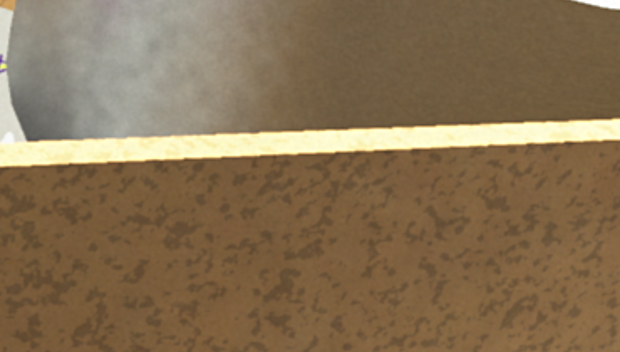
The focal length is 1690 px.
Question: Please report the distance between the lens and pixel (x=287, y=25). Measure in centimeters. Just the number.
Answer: 29.6

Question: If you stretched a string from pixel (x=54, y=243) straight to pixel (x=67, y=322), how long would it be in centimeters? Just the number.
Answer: 1.5

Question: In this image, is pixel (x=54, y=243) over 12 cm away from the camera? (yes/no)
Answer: yes

